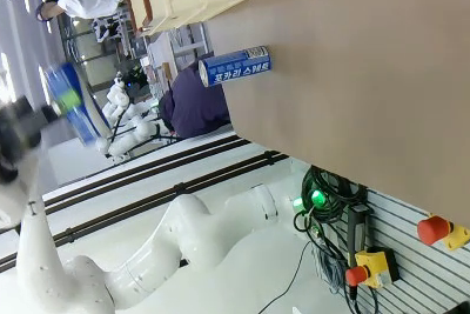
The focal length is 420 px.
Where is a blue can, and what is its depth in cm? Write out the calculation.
Position in the image: (230, 66)
Edge pixels: (199, 74), (269, 56)
Size in pixels = sqrt((269 - 199)**2 + (74 - 56)**2) = 72 px
Physical size ~ 13.8 cm
Distance from the camera = focal length * physical size / size in pixels = 420 * 13.8 / 72 = 80.5 cm
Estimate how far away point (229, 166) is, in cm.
176.6
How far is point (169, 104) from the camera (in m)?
2.26
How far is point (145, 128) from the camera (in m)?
2.96
